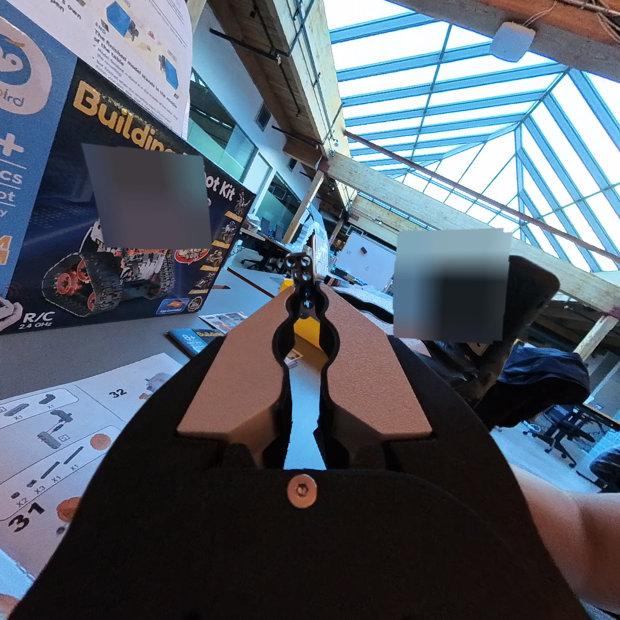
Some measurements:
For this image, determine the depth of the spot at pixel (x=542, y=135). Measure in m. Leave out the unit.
4.93
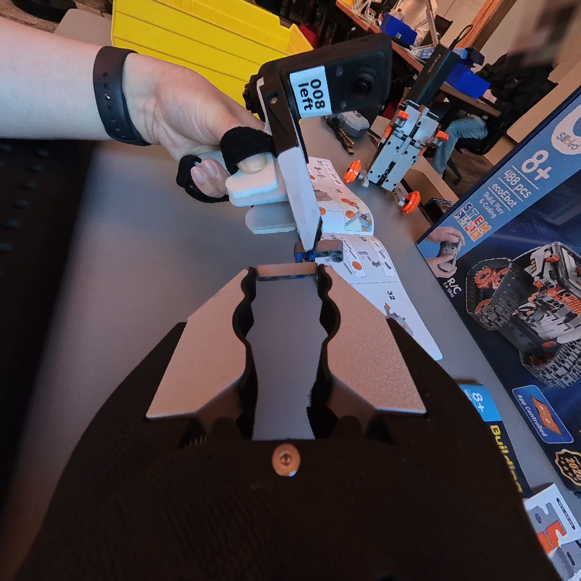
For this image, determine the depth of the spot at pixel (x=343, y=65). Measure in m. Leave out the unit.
0.19
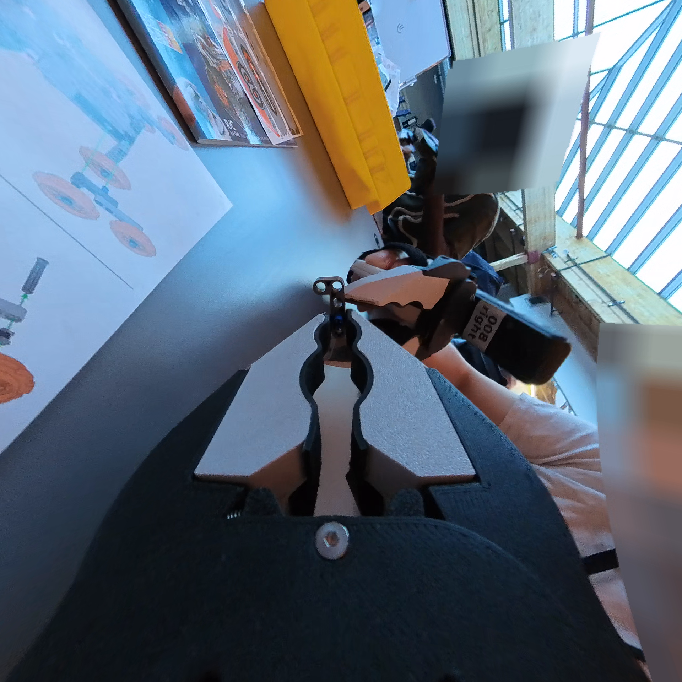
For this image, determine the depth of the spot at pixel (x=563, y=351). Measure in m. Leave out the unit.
0.21
